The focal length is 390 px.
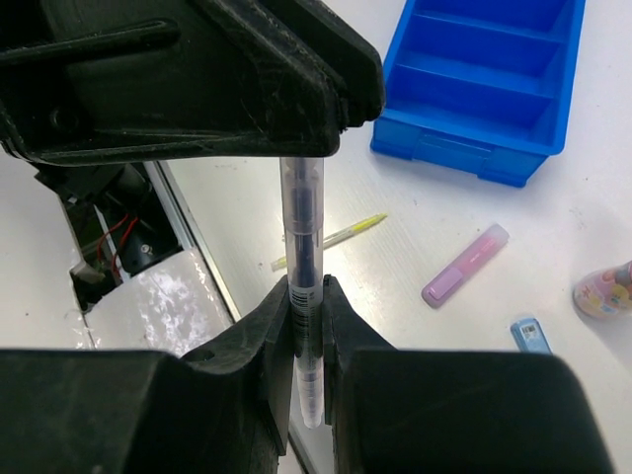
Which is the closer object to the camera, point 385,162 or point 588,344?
point 588,344

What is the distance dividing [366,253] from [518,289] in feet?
0.549

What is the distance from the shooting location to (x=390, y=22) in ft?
1.839

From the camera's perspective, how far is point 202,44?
0.072m

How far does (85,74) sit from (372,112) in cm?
7.1

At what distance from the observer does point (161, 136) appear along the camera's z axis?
91 millimetres

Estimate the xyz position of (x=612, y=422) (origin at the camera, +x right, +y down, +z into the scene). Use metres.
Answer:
(0.273, 0.178, 0.363)

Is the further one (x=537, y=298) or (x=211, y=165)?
(x=211, y=165)

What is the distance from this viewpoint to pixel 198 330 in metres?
0.414

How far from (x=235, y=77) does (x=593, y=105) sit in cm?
56.8

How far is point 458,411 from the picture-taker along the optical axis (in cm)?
3.1

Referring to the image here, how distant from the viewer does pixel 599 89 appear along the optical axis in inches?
19.56

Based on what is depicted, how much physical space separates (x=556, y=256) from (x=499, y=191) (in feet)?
0.313

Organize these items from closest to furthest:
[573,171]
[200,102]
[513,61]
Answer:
[200,102] → [573,171] → [513,61]

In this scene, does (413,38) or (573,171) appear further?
(413,38)

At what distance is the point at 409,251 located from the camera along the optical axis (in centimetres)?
43.6

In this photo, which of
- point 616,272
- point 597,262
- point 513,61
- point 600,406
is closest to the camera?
point 616,272

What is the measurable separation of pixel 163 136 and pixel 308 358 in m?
0.083

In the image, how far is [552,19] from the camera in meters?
0.502

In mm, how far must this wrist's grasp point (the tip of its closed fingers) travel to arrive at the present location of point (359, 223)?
302

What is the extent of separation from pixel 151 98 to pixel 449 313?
38.3 cm

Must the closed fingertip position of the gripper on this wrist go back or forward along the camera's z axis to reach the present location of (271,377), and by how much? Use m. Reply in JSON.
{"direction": "back", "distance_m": 0.065}

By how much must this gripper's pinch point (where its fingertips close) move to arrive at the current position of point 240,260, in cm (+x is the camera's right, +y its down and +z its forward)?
(-9.1, 1.1, 29.6)

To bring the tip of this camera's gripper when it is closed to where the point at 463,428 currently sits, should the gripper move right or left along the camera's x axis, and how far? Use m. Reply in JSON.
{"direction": "right", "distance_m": 0.017}

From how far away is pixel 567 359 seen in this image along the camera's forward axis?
38.5cm

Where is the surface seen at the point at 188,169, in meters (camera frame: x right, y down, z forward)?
(-0.174, -0.083, 0.493)

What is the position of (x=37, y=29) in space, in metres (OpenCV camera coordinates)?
(-0.068, -0.048, 0.090)
